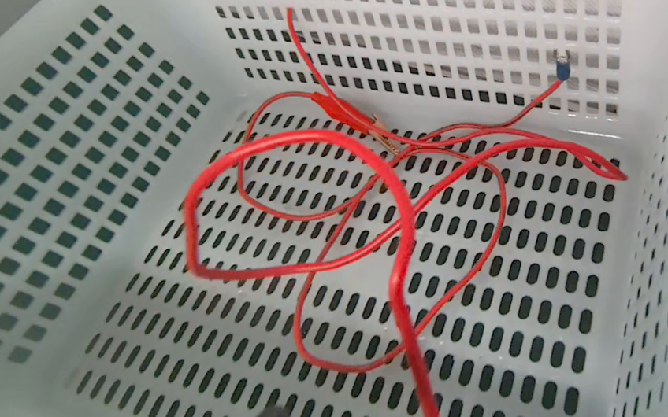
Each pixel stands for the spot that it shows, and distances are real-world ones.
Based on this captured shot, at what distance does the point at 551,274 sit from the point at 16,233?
0.872 ft

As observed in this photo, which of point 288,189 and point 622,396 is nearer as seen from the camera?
point 622,396

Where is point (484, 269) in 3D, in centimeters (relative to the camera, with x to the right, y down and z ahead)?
(7.3, 2.9, 25.7)

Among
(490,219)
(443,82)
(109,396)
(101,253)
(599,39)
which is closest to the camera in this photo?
(599,39)

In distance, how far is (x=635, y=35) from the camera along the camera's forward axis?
20.8cm

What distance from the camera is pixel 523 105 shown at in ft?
0.908

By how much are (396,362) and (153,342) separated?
0.133 metres

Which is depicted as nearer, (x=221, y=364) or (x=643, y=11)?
(x=643, y=11)

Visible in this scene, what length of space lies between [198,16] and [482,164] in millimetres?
201

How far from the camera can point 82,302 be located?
0.351 metres

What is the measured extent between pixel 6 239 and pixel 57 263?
2.5cm

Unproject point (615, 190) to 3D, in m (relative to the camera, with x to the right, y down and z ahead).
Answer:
(0.138, -0.007, 0.241)

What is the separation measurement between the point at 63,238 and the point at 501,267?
0.232m

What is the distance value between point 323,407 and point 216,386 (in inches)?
2.27

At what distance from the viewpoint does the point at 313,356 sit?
278mm

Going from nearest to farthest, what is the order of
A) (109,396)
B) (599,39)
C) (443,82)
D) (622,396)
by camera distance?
(622,396)
(599,39)
(443,82)
(109,396)

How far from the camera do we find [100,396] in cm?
32.4

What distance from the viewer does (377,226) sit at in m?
0.298

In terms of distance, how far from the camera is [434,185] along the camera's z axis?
0.964 feet

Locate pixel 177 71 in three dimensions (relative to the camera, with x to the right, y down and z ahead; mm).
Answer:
(-92, -83, 376)

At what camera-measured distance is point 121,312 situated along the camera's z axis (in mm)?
345

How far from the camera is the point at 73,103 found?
343 millimetres

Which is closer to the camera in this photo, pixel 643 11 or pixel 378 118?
pixel 643 11
